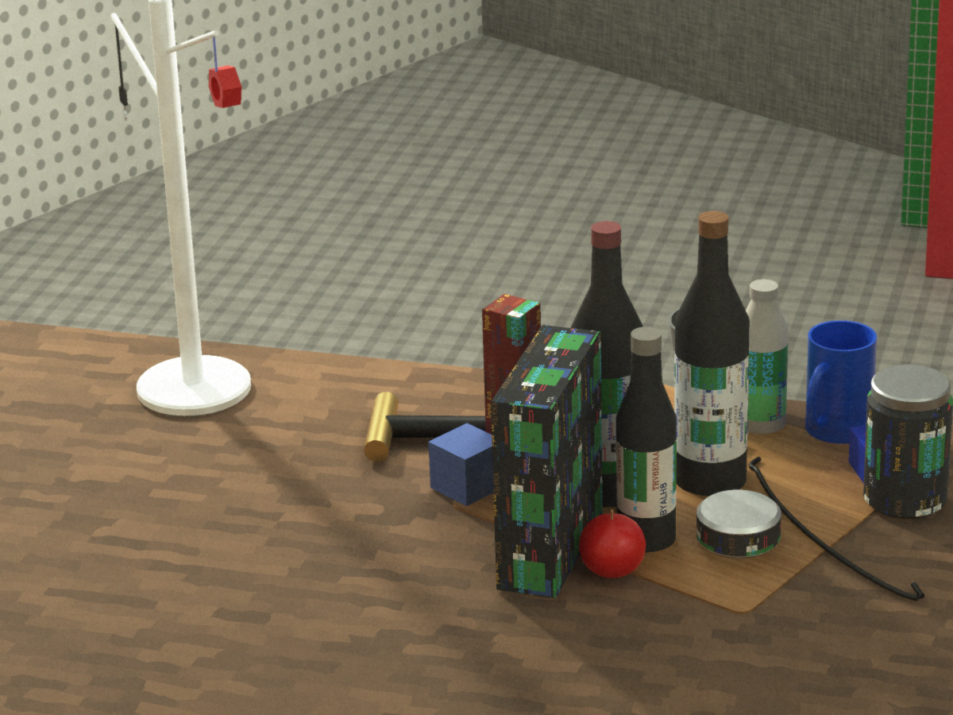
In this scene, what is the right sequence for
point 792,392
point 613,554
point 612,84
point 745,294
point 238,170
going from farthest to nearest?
point 612,84 → point 238,170 → point 745,294 → point 792,392 → point 613,554

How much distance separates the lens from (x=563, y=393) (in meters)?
2.551

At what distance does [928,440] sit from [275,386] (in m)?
0.770

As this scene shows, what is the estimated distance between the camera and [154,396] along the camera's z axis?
2.995 meters

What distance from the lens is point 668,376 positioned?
16.360 feet

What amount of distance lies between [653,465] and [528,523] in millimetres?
148

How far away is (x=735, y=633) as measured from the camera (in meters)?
2.556

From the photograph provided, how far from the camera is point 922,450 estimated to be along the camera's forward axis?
8.820 feet

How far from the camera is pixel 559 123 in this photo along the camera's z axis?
6.112m

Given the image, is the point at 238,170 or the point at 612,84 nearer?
the point at 238,170

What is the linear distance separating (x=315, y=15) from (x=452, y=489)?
3.539 m

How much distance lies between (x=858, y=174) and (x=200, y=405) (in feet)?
10.112

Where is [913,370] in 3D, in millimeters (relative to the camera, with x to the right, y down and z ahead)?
(445, 13, 2722)

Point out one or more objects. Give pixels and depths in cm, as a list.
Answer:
- bottle (766,359): 285.8 cm
- mug (839,378): 283.9 cm

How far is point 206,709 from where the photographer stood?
8.101ft

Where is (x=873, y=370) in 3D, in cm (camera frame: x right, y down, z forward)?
(42.4, 1.4, 285.5)

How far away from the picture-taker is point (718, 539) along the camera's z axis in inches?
104.91
